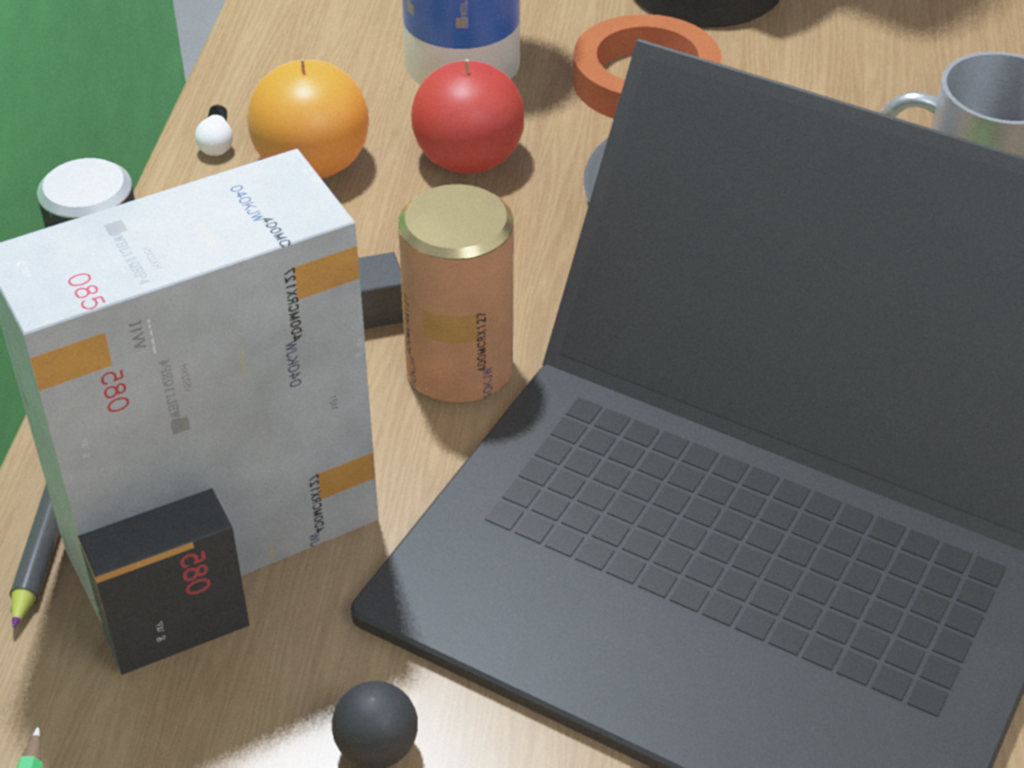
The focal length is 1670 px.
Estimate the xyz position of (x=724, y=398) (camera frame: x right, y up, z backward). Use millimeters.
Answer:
(124, -8, -975)

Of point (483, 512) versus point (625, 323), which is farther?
point (625, 323)

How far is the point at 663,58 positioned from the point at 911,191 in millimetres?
163

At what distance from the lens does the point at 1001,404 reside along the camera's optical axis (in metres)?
0.909

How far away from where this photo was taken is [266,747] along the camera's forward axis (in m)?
0.838

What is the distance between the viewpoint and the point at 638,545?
3.006ft

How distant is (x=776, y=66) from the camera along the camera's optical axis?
4.179ft

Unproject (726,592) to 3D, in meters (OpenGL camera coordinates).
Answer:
(0.115, -0.112, -0.893)

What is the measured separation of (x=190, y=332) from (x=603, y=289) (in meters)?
0.297

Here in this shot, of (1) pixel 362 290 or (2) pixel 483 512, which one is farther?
(1) pixel 362 290

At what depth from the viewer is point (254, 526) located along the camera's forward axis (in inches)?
35.25

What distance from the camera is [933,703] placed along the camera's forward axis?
0.843 metres

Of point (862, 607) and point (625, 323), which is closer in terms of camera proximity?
point (862, 607)

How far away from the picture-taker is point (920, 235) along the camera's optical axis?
3.003ft

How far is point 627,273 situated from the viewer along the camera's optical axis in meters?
0.990

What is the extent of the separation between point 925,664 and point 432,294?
1.103 feet

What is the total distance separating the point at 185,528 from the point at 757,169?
0.378m
